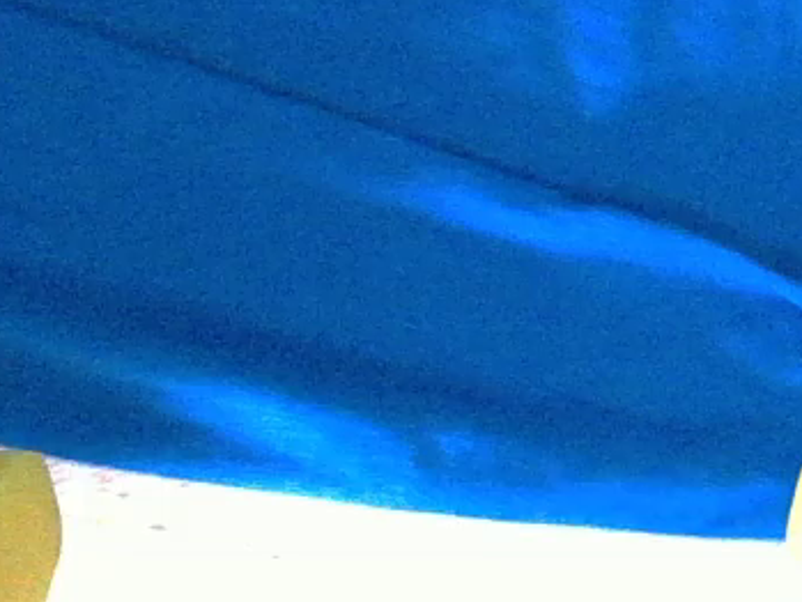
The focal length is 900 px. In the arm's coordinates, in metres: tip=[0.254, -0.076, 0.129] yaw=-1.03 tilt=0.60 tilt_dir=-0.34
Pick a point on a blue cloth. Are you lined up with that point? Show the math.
Blue cloth: at (513, 72)
Going straight down, the gripper lands at: (174, 277)
Offset right in the image ≈ 0.087 m
Offset up in the image ≈ 0.046 m
Image right, in the arm's axes = (cos(yaw), sin(yaw)) = (cos(-1.03), sin(-1.03)) = (0.515, -0.857)
Image up, in the arm's axes = (-sin(yaw), cos(yaw)) = (0.857, 0.515)
Move = offset right · image right + offset up · image up = 0.087 · (0.515, -0.857) + 0.046 · (0.857, 0.515) = (0.084, -0.051) m
Goal = tip + move = (0.254, -0.076) + (0.084, -0.051) = (0.338, -0.127) m
Distance to move = √(0.084² + (-0.051)²) = 0.098 m
Lined up (within 0.02 m)? 0.098 ≥ 0.02, so no
